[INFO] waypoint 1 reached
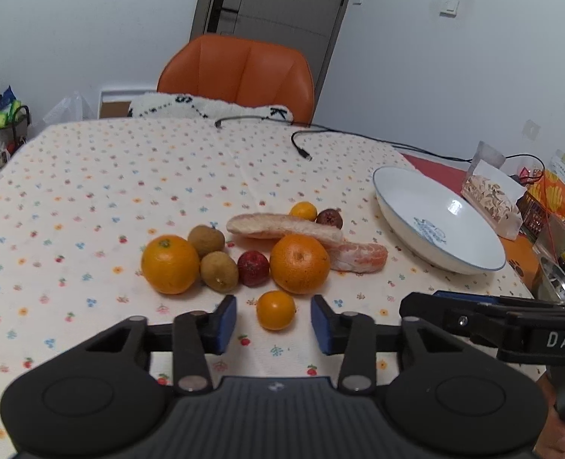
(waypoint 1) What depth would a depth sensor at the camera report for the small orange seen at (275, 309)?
16.7 centimetres.
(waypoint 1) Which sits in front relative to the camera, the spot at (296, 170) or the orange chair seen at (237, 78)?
The spot at (296, 170).
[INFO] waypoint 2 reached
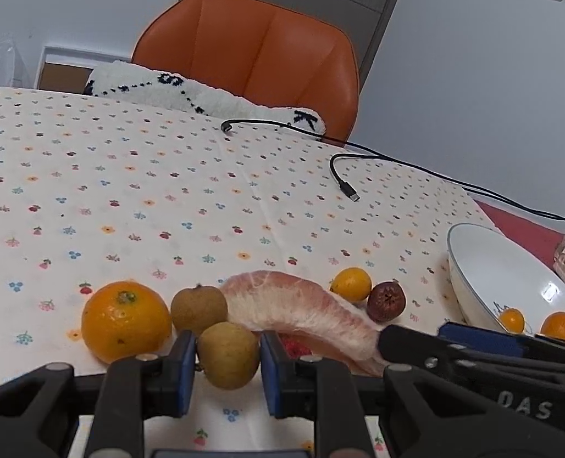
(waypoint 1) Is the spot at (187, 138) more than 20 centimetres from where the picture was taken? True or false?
True.
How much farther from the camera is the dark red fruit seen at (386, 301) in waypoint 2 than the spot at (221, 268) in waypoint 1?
7.9 centimetres.
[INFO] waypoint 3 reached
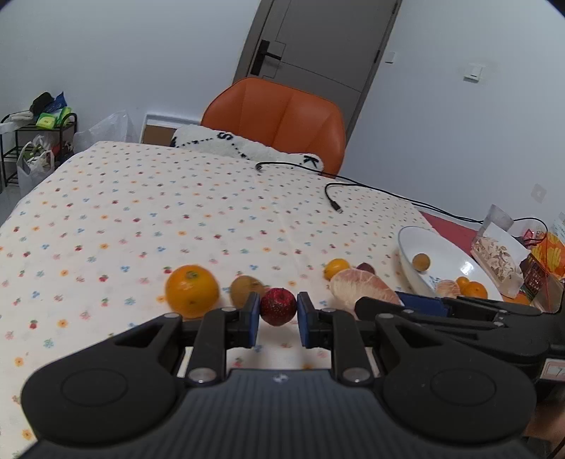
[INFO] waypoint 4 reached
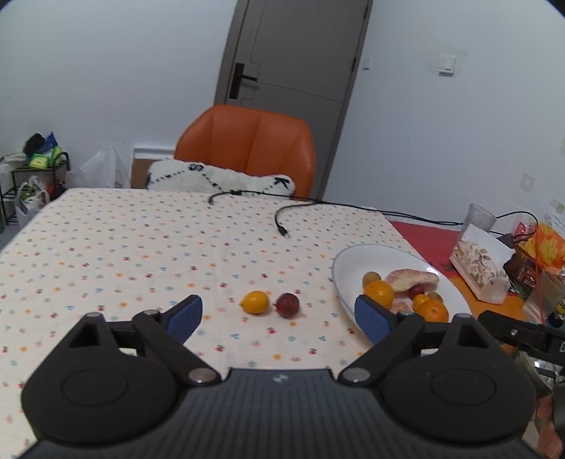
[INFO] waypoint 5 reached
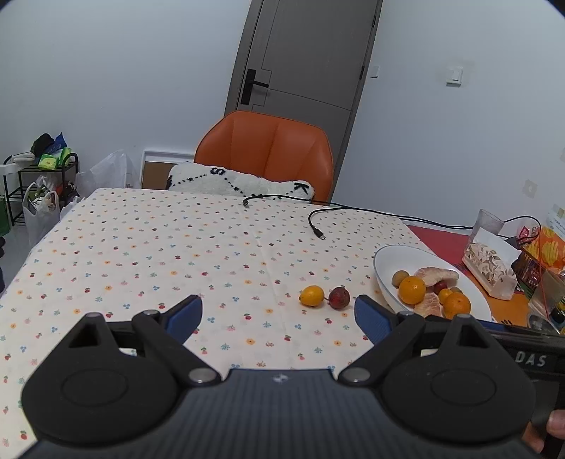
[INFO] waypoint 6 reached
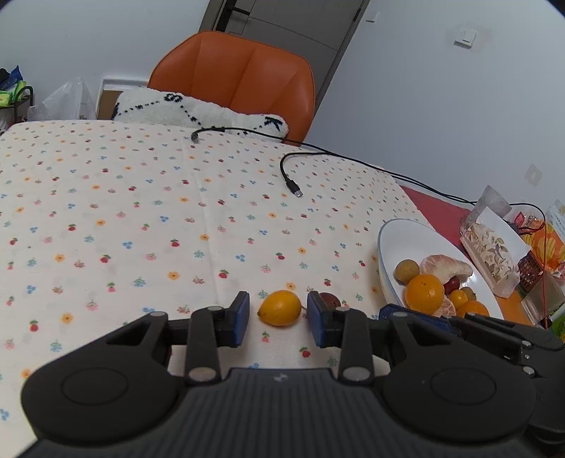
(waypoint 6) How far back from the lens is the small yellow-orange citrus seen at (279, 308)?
16.5 centimetres.
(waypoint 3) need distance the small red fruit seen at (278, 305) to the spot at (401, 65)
173.9 centimetres.
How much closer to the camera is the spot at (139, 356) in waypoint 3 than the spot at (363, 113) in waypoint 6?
119.6 centimetres.
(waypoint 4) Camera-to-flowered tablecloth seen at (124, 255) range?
29.6 centimetres.
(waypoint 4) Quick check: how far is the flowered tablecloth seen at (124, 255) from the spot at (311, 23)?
177.0 centimetres.
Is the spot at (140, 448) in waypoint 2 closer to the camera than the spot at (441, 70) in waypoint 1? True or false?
True.
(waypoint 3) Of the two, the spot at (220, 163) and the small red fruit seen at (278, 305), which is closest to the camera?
The small red fruit seen at (278, 305).
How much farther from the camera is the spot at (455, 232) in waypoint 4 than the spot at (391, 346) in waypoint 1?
57.8 centimetres.
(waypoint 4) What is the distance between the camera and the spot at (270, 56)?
137.1 centimetres.
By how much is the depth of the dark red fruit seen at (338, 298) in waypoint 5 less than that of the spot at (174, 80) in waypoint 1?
41.5 centimetres.
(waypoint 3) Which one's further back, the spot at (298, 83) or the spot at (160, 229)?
The spot at (298, 83).
